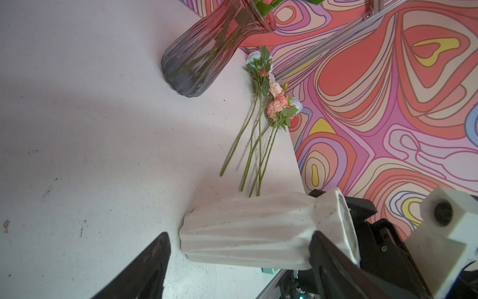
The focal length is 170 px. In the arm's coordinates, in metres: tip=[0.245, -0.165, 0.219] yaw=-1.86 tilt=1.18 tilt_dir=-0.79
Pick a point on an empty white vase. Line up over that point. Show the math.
Empty white vase: pixel (246, 233)
Spot straight below the gripper: (115, 243)
Error right in the picture ≈ 0.087 m
Error up in the picture ≈ 0.009 m
Picture right, in the arm's axes = (cos(yaw), sin(yaw)) = (cos(-1.86), sin(-1.86)) = (-0.285, -0.958)
Picture up, in the arm's axes = (-sin(yaw), cos(yaw)) = (0.958, -0.285)
Move = error right × picture right + error up × picture up = 0.087 × (-0.285, -0.958) + 0.009 × (0.958, -0.285) = (-0.016, -0.086) m
Goal = tip + move = (0.245, -0.165) + (-0.016, -0.086) = (0.229, -0.251) m
Distance to move = √((-0.016)² + (-0.086)²) = 0.087 m
Already lined up (within 0.02 m)? 0.087 ≥ 0.02, so no
